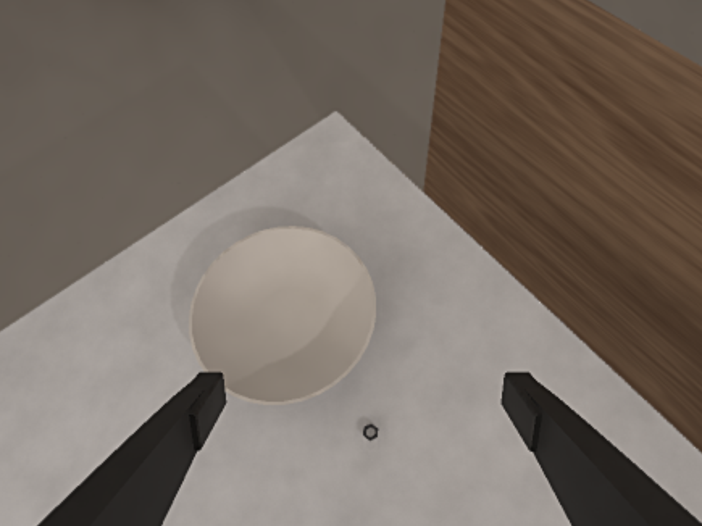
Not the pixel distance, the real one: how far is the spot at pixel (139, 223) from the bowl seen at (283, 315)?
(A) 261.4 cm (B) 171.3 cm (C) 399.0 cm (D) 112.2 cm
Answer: D
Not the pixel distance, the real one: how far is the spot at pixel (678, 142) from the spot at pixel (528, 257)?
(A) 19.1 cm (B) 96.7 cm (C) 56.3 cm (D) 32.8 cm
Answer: D
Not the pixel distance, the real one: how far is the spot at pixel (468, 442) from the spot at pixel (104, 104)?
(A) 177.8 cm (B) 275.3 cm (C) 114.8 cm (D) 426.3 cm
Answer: A
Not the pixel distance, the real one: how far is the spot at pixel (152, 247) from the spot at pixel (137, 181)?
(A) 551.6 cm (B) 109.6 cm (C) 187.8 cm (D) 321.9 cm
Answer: B
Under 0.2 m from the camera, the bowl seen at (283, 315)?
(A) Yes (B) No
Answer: B
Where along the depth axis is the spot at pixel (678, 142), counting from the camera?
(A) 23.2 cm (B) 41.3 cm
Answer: B
